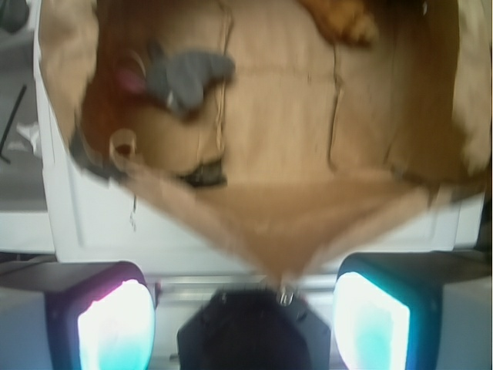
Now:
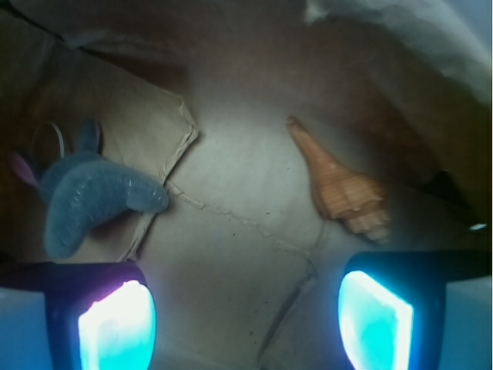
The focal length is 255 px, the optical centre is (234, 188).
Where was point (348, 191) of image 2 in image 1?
[344, 14]
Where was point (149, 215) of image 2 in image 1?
[221, 88]
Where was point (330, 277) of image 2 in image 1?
[352, 85]
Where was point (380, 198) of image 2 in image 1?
[364, 12]
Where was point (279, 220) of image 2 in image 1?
[306, 59]
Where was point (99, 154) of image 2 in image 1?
[169, 58]
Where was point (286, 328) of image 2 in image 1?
[337, 127]
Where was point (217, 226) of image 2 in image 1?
[268, 77]
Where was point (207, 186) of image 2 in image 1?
[250, 53]
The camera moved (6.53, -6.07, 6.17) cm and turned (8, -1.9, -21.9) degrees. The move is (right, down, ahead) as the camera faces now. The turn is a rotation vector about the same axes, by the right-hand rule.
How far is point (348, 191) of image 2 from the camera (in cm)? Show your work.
In image 1: (344, 14)
Lens distortion: too large to triangulate
Estimated depth ≈ 11.6 cm
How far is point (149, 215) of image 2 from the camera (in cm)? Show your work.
In image 1: (221, 88)
Lens distortion: small
With the camera's turn undone = (221, 88) rotated by (-8, 1.9, 21.9) degrees = (260, 130)
Parallax in x = 260 - 149 = 111 px
Pixels from centre = 260 - 234 = 26 px
Depth = (focal length × move right - pixels from centre × move ahead) / parallax = (255 × 6.53 - 26 × 6.17) / 111 = (1665.15 - 160.42) / 111 = 1504.73 / 111 = 13.6 cm
